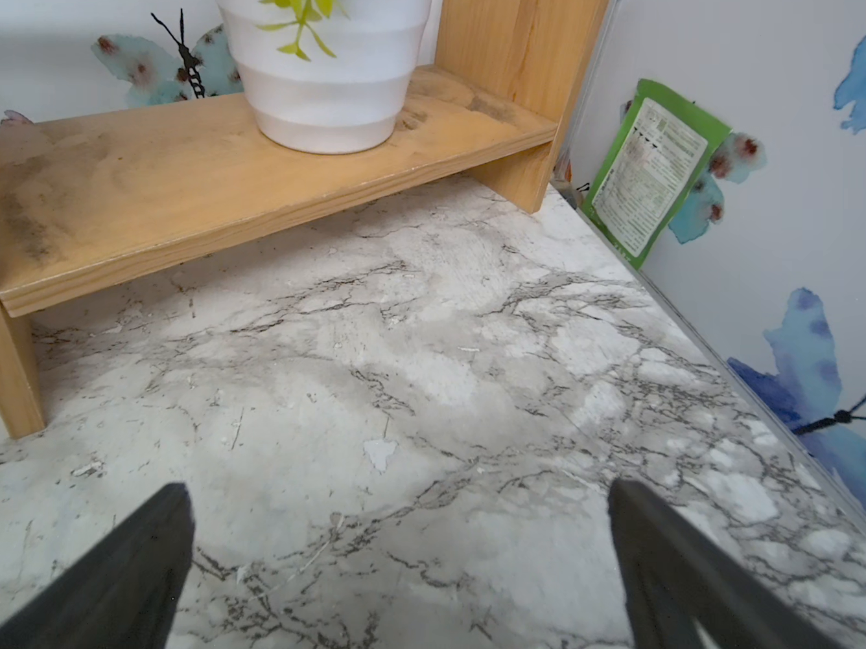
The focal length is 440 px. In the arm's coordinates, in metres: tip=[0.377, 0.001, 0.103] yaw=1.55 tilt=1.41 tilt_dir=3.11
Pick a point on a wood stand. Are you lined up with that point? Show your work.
Wood stand: at (182, 193)
Going straight down, the gripper lands: below the picture
Gap right in the picture: about -0.106 m
Gap up in the picture: about 0.148 m
Picture right, in the arm's axes = (cos(yaw), sin(yaw)) = (cos(1.55), sin(1.55)) = (0.021, 1.000)
Picture up, in the arm's axes = (-sin(yaw), cos(yaw)) = (-1.000, 0.021)
Move = gap right * picture right + gap up * picture up = -0.106 * (0.021, 1.000) + 0.148 * (-1.000, 0.021) = (-0.150, -0.103) m
New position = tip + move = (0.377, 0.001) + (-0.150, -0.103) = (0.227, -0.102) m
Length of the move = sqrt((-0.150)^2 + (-0.103)^2) = 0.182 m
Lined up (within 0.02 m)? 0.182 >= 0.02, so no
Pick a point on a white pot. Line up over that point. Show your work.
White pot: at (330, 78)
Going straight down, the gripper lands: below the picture
Gap right in the picture: about -0.037 m
Gap up in the picture: about 0.186 m
Picture right, in the arm's axes = (cos(yaw), sin(yaw)) = (cos(1.55), sin(1.55)) = (0.021, 1.000)
Picture up, in the arm's axes = (-sin(yaw), cos(yaw)) = (-1.000, 0.021)
Move = gap right * picture right + gap up * picture up = -0.037 * (0.021, 1.000) + 0.186 * (-1.000, 0.021) = (-0.187, -0.033) m
New position = tip + move = (0.377, 0.001) + (-0.187, -0.033) = (0.190, -0.032) m
Length of the move = sqrt((-0.187)^2 + (-0.033)^2) = 0.190 m
Lined up already (within 0.02 m)? 0.190 >= 0.02, so no
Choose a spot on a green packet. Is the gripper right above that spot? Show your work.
Green packet: at (648, 174)
Going straight down, the gripper lands: below the picture
Gap right in the picture: about 0.233 m
Gap up in the picture: about 0.315 m
Picture right, in the arm's axes = (cos(yaw), sin(yaw)) = (cos(1.55), sin(1.55)) = (0.021, 1.000)
Picture up, in the arm's axes = (-sin(yaw), cos(yaw)) = (-1.000, 0.021)
Move = gap right * picture right + gap up * picture up = 0.233 * (0.021, 1.000) + 0.315 * (-1.000, 0.021) = (-0.310, 0.240) m
New position = tip + move = (0.377, 0.001) + (-0.310, 0.240) = (0.067, 0.241) m
Length of the move = sqrt((-0.310)^2 + 0.240^2) = 0.392 m
Lined up (within 0.02 m)? 0.392 >= 0.02, so no
